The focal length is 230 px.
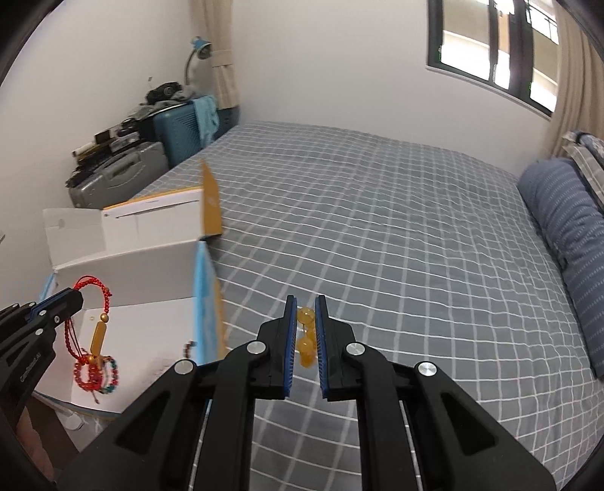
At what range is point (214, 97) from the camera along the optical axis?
0.958 meters

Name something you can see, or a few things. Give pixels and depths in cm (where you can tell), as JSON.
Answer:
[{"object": "box", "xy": [151, 329], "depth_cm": 30.6}, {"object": "grey checked bed", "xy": [378, 226], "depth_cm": 54.8}, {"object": "red bracelet", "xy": [96, 302]}, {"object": "amber bead bracelet", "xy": [306, 342]}, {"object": "striped blue pillow", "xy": [566, 241]}]

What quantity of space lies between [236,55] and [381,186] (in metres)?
1.058

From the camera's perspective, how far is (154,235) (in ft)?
1.567

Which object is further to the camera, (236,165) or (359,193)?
(236,165)

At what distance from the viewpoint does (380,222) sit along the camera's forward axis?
0.560 meters

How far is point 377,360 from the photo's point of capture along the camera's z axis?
6.7 cm

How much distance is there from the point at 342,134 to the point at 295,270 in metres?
0.791

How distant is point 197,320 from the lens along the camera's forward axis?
21.0cm

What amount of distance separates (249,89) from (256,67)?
137 mm

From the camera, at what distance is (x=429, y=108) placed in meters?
0.811

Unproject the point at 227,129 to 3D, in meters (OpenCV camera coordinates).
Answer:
(-0.459, -0.657, 1.144)

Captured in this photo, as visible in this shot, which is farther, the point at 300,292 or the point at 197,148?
the point at 197,148

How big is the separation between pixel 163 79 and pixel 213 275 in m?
1.216

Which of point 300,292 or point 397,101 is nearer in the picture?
point 300,292

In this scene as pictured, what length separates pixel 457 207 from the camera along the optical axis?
0.632 meters

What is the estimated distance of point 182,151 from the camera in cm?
89.3

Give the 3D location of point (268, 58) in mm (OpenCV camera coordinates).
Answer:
(-203, -953, 886)
